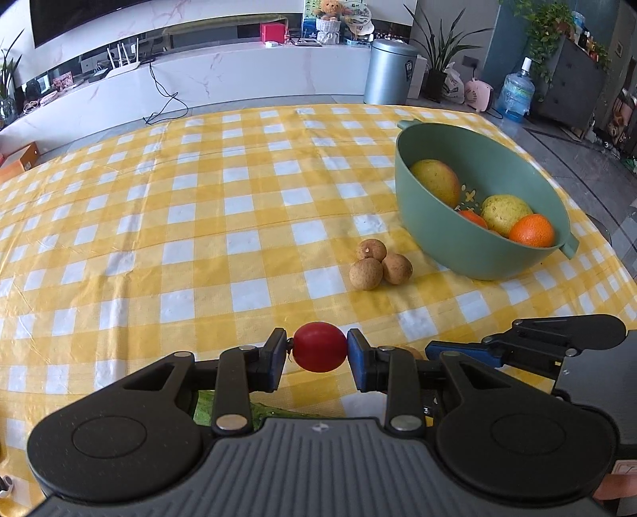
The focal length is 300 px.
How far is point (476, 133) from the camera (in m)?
0.302
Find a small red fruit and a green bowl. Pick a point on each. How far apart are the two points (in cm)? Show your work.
Small red fruit: at (320, 345), depth ≈ 13.9 cm
Green bowl: at (473, 259), depth ≈ 22.0 cm
Difference across the image ≈ 13.3 cm
Depth difference = 22.0 - 13.9 = 8.1 cm
Total distance = √(difference across the image² + depth difference²) = √(13.3² + 8.1²) = 15.6 cm
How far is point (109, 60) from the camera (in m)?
1.076
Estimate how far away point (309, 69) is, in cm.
139.7
